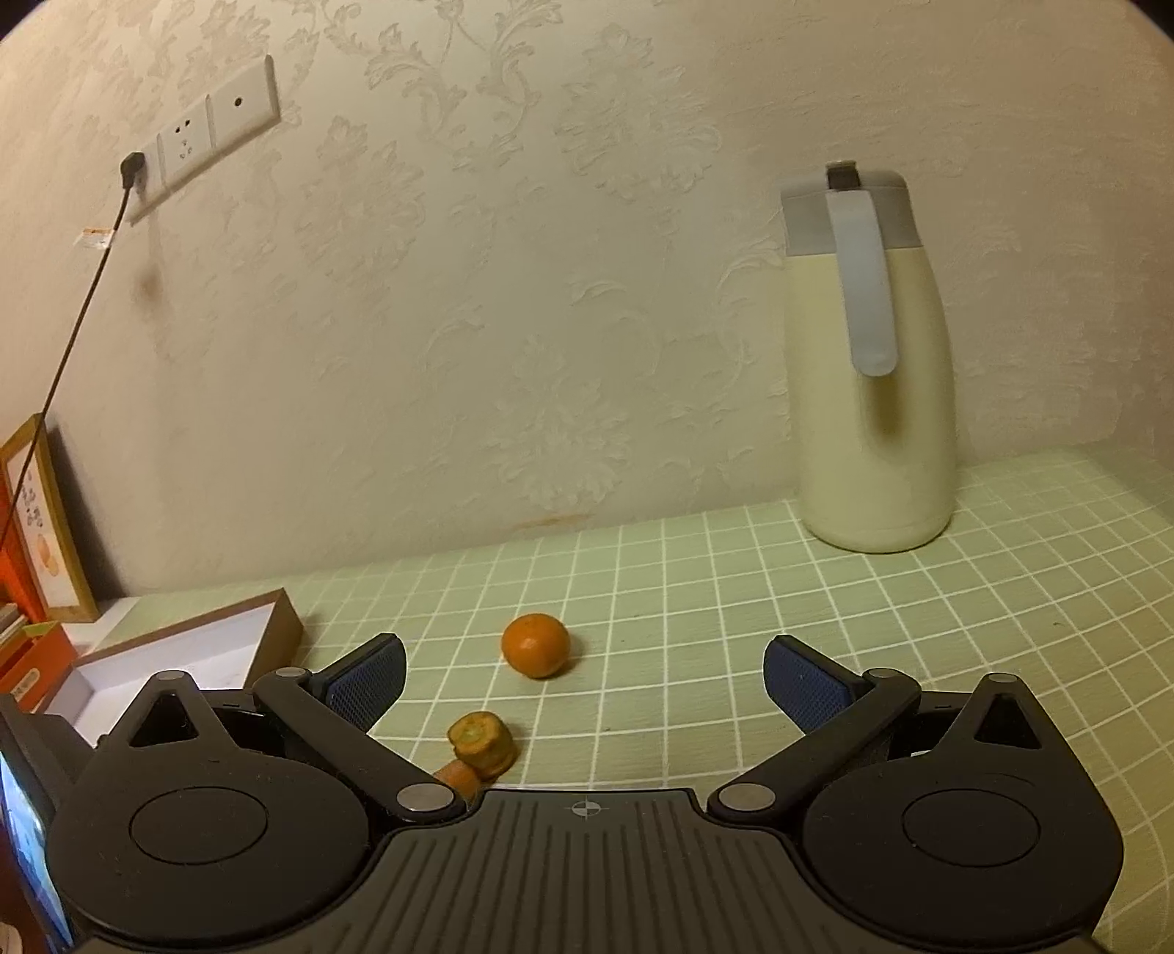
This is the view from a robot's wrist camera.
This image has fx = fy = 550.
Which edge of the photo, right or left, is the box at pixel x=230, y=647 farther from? Right.
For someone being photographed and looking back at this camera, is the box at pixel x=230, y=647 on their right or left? Right.
